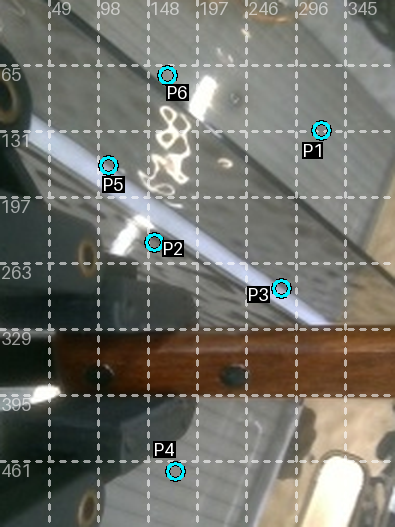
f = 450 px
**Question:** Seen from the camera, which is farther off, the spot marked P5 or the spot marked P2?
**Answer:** spot marked P5

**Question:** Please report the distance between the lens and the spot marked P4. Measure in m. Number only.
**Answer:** 0.221

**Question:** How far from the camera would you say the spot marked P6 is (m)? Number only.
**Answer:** 0.243

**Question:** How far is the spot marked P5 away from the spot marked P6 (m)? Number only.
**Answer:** 0.060

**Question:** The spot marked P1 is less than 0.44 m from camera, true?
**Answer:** yes

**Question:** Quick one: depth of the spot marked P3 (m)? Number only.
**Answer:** 0.261

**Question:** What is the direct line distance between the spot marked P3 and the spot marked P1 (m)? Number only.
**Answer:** 0.103

